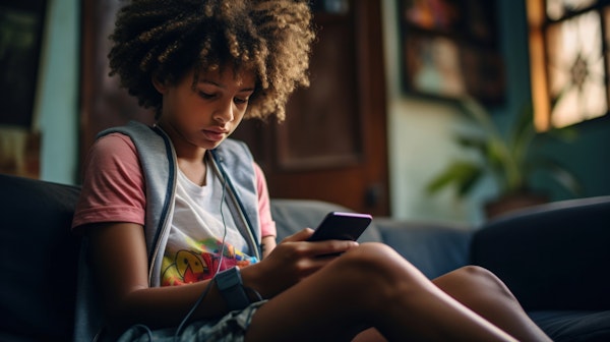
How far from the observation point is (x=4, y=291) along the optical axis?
122cm

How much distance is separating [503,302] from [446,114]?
10.9ft

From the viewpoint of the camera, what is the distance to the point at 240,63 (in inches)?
49.9

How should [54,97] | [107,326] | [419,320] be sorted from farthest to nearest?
[54,97] → [107,326] → [419,320]

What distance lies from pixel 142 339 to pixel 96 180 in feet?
1.03

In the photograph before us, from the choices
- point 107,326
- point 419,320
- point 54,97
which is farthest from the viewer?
point 54,97

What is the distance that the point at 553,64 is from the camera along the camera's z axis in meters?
4.50

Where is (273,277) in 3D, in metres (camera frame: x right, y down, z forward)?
(-0.05, 0.17, 1.05)

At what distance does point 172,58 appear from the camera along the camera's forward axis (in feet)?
4.25

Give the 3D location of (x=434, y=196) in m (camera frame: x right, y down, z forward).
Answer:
(0.86, 0.17, 4.26)

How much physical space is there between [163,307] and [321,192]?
93.8 inches

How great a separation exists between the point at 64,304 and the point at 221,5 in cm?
68

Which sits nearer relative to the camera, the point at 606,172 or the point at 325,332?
the point at 325,332

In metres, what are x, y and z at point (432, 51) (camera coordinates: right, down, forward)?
(0.83, -0.78, 4.22)

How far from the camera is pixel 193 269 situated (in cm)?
123

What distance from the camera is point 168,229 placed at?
120 centimetres

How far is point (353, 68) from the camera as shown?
357 centimetres

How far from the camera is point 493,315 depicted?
115 centimetres

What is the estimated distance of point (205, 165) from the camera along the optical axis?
1.42m

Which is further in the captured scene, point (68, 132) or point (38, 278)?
point (68, 132)

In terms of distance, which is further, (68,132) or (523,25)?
(523,25)

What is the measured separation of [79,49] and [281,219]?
1796 millimetres

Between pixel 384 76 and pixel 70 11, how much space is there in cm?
168
